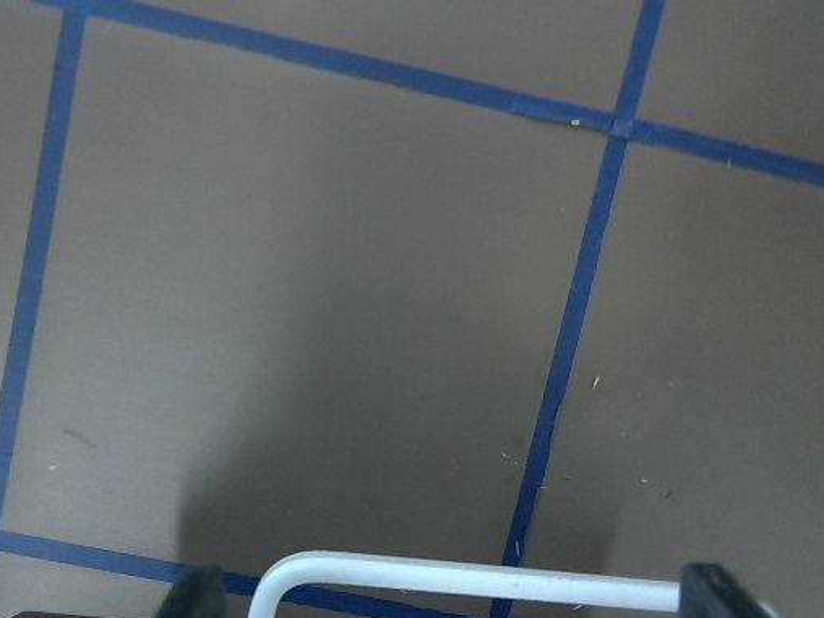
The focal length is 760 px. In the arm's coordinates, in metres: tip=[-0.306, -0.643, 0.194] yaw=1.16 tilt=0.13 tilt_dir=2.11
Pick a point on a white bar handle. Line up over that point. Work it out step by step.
White bar handle: at (466, 578)
Going straight down, the gripper lands at: (401, 429)
Error right in the picture ~ 0.011 m
Error up in the picture ~ -0.023 m
Picture right, in the arm's axes = (cos(yaw), sin(yaw)) = (cos(1.16), sin(1.16)) = (0.399, 0.917)
Picture up, in the arm's axes = (-sin(yaw), cos(yaw)) = (-0.917, 0.399)
Move = error right * picture right + error up * picture up = 0.011 * (0.399, 0.917) + (-0.023) * (-0.917, 0.399) = (0.025, 0.001) m
New position = tip + move = (-0.306, -0.643) + (0.025, 0.001) = (-0.281, -0.642) m
Length of the move = sqrt(0.025**2 + 0.001**2) = 0.025 m
Lined up to begin with (within 0.02 m)? 0.025 >= 0.02, so no
